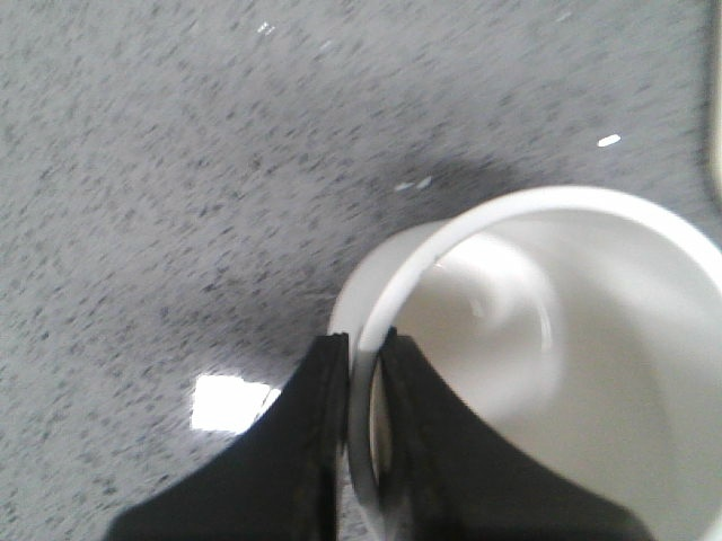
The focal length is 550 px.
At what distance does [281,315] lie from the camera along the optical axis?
0.206m

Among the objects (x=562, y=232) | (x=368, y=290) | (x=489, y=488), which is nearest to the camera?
(x=489, y=488)

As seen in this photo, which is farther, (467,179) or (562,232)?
(467,179)

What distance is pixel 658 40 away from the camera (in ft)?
0.693

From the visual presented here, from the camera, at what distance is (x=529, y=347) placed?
19.3cm

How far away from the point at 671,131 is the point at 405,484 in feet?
0.613

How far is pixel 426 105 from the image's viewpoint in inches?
8.31

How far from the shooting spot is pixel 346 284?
204 mm

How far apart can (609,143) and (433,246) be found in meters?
0.130

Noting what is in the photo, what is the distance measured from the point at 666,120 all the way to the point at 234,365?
0.186 m

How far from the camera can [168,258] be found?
20.8 centimetres

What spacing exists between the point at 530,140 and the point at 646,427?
10.8 cm

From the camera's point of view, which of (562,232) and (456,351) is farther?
(456,351)

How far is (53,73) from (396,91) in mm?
131

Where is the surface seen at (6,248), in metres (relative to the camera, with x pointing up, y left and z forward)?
(-0.001, 0.133, 0.209)

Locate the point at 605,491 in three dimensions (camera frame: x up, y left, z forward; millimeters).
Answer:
(-68, -67, 153)

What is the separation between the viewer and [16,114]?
0.212m

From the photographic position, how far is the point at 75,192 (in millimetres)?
210

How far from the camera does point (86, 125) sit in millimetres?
212

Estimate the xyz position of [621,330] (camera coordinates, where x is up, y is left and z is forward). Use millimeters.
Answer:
(-25, -75, 162)

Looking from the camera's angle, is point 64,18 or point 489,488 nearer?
point 489,488

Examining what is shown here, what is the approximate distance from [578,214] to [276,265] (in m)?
0.113

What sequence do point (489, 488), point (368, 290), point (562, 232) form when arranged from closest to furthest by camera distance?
point (489, 488) → point (562, 232) → point (368, 290)
